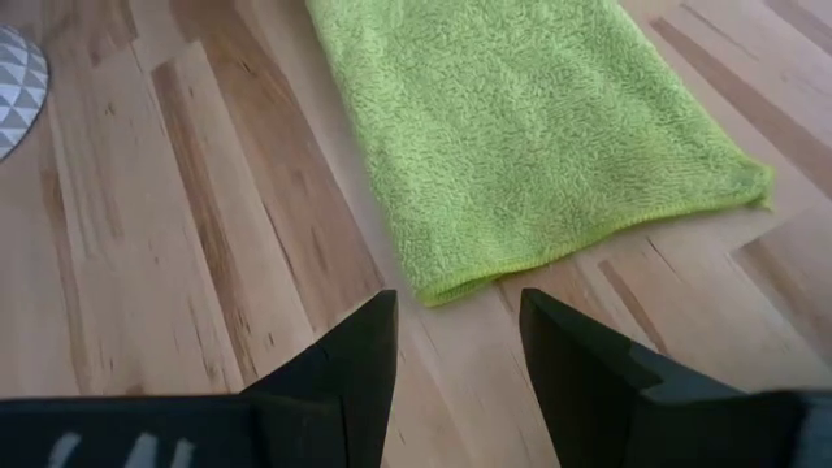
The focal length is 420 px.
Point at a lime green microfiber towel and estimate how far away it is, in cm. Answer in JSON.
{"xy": [541, 141], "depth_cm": 21.0}
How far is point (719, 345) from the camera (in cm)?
16.5
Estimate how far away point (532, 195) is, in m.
0.203
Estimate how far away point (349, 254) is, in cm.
21.9
